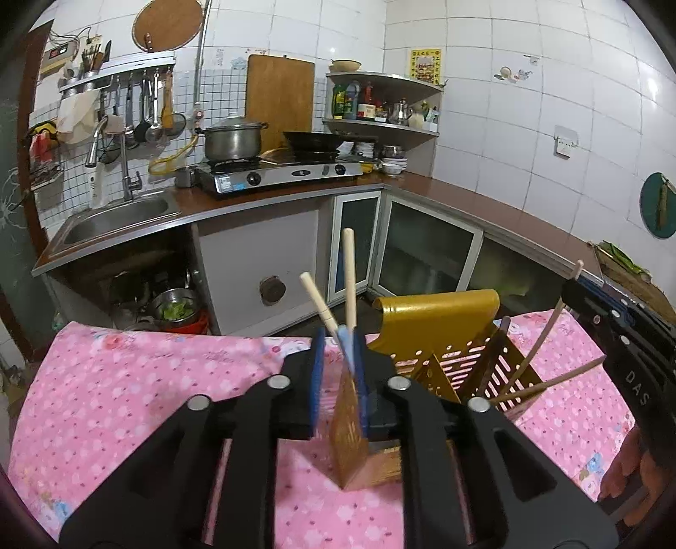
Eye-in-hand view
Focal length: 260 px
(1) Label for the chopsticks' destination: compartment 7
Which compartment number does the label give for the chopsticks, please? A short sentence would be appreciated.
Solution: The label says the chopsticks should go in compartment 7.
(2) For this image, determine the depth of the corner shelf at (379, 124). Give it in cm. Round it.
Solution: By my estimate, the corner shelf at (379, 124) is 135 cm from the camera.
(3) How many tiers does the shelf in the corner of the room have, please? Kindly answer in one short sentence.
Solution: The corner shelf has two tiers.
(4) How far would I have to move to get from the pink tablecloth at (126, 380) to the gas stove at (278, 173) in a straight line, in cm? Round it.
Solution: Going straight from the pink tablecloth at (126, 380) to the gas stove at (278, 173) covers 87 cm.
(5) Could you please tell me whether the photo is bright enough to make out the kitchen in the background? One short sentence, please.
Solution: Yes, the kitchen is lit well enough to be made out clearly.
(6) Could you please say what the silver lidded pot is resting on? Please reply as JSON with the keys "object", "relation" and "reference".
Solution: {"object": "silver lidded pot", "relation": "on", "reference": "gas stove"}
